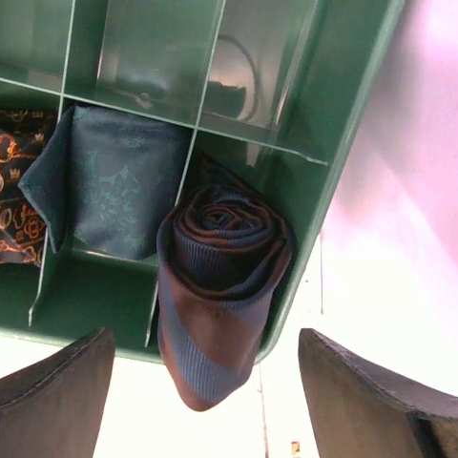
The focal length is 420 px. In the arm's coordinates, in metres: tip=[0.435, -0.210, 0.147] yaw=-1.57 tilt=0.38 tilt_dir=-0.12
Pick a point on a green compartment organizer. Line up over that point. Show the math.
Green compartment organizer: pixel (250, 71)
Spot straight below the gripper: (202, 302)
Offset right in the image ≈ 0.034 m
Offset up in the image ≈ 0.090 m
Image right, in the arm's axes = (cos(yaw), sin(yaw)) = (cos(-1.57), sin(-1.57)) = (0.001, -1.000)
Image up, in the arm's axes = (-sin(yaw), cos(yaw)) = (1.000, 0.001)
Move = offset right * image right + offset up * image up = 0.034 * (0.001, -1.000) + 0.090 * (1.000, 0.001) = (0.090, -0.034) m
Target = tip + move = (0.435, -0.210) + (0.090, -0.034) = (0.525, -0.244) m
Length of the move = sqrt(0.090^2 + (-0.034)^2) = 0.096 m
Lined up already (within 0.02 m)? 0.096 >= 0.02, so no
